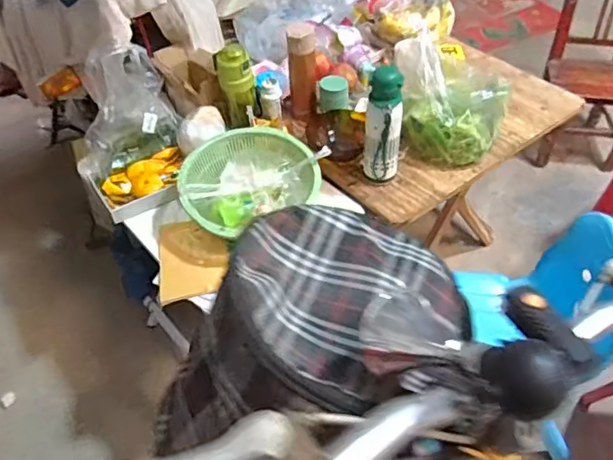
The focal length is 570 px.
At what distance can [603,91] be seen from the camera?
6.032 ft

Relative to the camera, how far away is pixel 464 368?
14.37 inches

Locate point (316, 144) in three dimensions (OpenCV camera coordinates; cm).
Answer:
(2.2, -18.3, 121.6)

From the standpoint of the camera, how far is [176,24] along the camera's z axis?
4.205 ft

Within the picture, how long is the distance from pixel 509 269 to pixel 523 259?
0.057m

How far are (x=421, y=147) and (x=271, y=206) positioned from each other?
374mm

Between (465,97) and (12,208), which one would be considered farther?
(12,208)

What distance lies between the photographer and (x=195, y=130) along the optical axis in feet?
3.833

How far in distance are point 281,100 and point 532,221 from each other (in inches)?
36.90

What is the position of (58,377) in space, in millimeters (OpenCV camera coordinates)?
(-646, 384, 1477)

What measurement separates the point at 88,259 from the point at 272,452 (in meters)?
1.601

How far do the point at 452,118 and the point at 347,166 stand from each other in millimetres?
236

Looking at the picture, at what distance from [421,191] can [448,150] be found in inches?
4.06

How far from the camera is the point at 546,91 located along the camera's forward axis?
1.399m

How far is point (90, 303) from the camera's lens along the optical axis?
158.5 cm

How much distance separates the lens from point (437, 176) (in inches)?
47.36

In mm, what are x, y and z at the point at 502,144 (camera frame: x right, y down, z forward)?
(436, -189, 1258)

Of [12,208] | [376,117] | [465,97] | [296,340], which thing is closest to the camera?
[296,340]

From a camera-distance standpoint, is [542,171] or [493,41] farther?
[493,41]

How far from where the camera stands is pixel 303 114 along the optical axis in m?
1.328

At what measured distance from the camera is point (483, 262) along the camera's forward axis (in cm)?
169.3

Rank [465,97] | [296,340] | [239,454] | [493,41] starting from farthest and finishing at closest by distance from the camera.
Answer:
[493,41] > [465,97] > [296,340] > [239,454]

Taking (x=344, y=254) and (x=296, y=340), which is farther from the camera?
(x=344, y=254)
